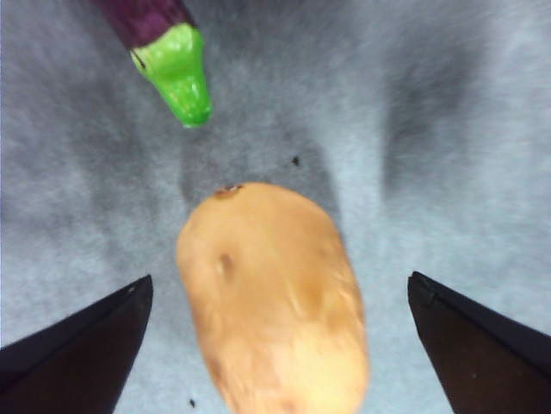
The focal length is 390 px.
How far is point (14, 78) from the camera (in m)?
0.14
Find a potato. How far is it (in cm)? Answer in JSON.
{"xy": [269, 279], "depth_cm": 11.3}
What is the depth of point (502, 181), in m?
0.17
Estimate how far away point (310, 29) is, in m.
0.14
